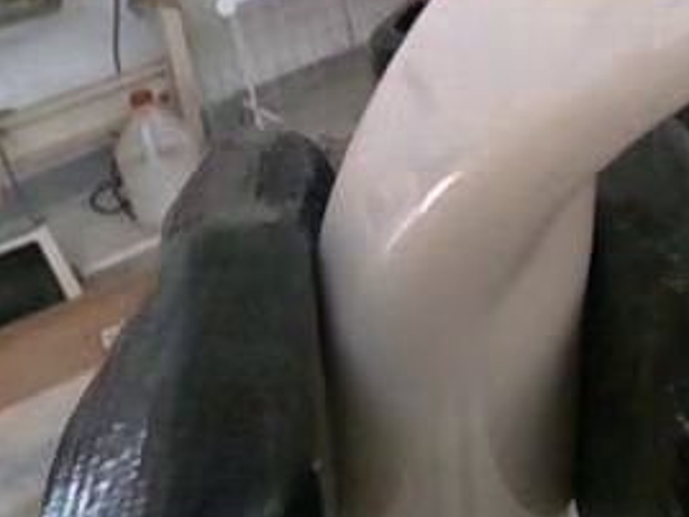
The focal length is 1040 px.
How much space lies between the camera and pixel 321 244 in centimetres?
7.5

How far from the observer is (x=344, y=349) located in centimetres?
7.2

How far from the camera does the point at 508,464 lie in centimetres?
7.7

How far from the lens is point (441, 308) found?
0.065 metres

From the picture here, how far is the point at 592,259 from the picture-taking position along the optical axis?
0.234 feet

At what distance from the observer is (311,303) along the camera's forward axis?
2.83 inches

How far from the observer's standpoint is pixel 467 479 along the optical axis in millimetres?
77

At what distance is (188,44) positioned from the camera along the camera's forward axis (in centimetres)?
180.1

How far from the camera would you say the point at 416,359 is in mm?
69

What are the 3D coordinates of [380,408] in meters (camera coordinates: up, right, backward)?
(-0.010, 0.002, -0.073)
